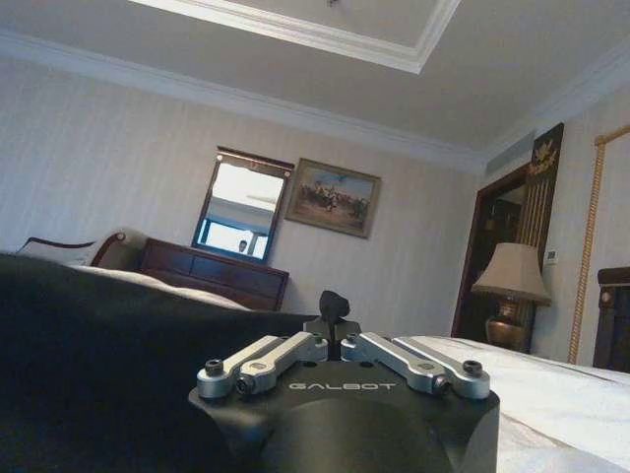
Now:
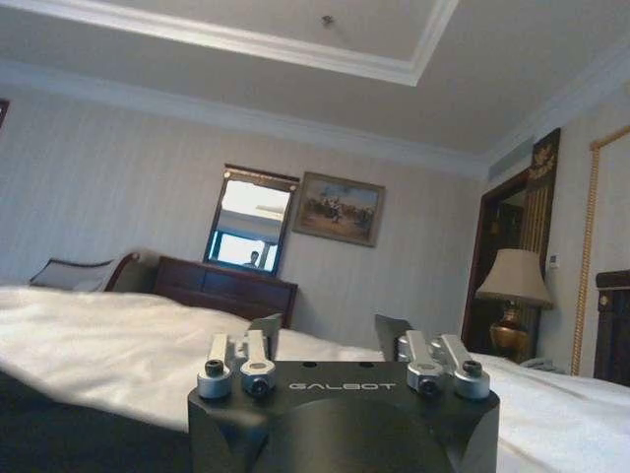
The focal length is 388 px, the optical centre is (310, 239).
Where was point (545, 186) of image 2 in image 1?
[546, 181]
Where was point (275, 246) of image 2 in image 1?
[264, 236]
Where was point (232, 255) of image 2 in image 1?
[220, 243]
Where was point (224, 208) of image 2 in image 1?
[214, 195]
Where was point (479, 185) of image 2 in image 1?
[476, 180]
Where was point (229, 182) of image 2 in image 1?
[221, 166]
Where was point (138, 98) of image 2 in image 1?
[129, 73]
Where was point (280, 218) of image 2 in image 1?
[270, 207]
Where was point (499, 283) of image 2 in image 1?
[496, 277]
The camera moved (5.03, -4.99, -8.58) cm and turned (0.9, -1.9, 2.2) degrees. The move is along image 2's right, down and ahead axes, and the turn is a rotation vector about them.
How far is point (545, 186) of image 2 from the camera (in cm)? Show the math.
In image 1: (546, 181)
Lens distortion: small
With the camera's turn undone = (546, 181) rotated by (-0.9, 1.9, -2.2) degrees = (561, 177)
Disparity in x = 561 − 545 = 16 px
Pixels from centre = 561 − 310 = 251 px
Depth = (focal length × move right − pixels from centre × move ahead) / disparity = (388 × 5.03 − 251 × (-8.58)) / 16 = (1951.64 − (-2153.58)) / 16 = 4105.22 / 16 = 256.6 cm
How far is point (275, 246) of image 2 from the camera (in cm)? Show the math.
In image 1: (264, 236)
Lens distortion: small
With the camera's turn undone = (264, 236) rotated by (-0.9, 1.9, -2.2) degrees = (277, 244)
Disparity in x = 277 − 275 = 2 px, too small to triangulate
Depth by eye ≈ 362.1 cm
